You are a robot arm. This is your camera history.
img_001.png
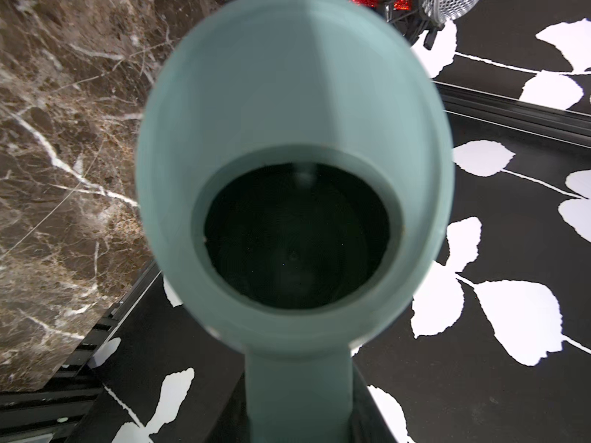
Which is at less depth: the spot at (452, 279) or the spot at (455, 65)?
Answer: The spot at (452, 279)
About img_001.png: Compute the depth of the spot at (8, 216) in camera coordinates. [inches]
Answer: 8.7 inches
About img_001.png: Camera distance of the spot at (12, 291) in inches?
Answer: 9.6 inches
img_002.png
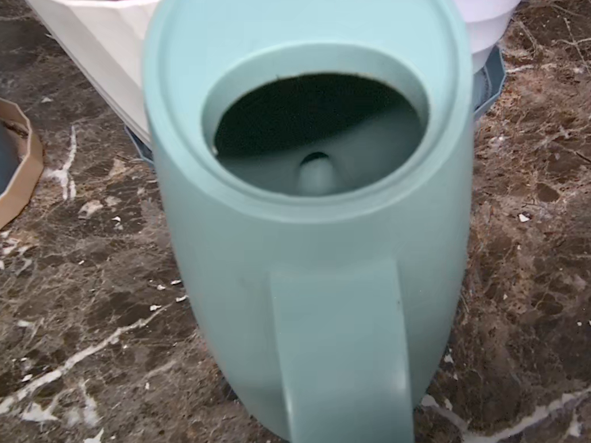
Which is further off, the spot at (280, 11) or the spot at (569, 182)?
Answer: The spot at (569, 182)
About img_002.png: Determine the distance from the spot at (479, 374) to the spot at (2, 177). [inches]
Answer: 12.8 inches
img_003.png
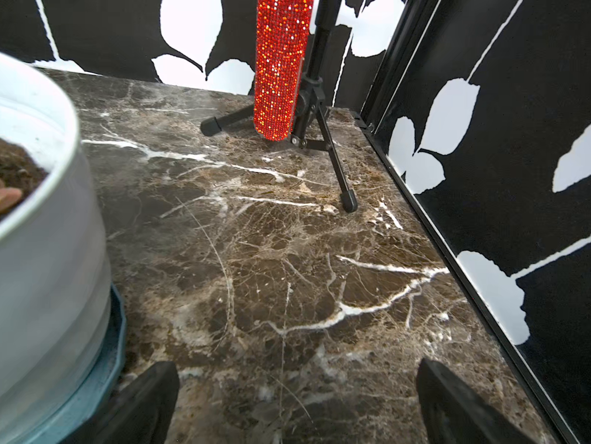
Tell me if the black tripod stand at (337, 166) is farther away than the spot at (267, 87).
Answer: Yep
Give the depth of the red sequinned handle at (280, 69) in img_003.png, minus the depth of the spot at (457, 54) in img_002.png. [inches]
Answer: 3.9 inches
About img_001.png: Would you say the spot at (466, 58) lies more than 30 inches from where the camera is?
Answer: Nope
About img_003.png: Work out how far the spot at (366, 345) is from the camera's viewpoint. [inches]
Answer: 7.1 inches
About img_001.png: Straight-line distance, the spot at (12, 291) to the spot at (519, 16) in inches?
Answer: 27.7 inches
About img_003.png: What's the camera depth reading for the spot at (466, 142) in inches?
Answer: 12.5 inches
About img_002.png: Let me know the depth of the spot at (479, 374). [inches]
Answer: 8.1 inches
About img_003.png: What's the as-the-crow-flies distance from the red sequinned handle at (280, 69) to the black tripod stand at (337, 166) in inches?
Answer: 4.1 inches
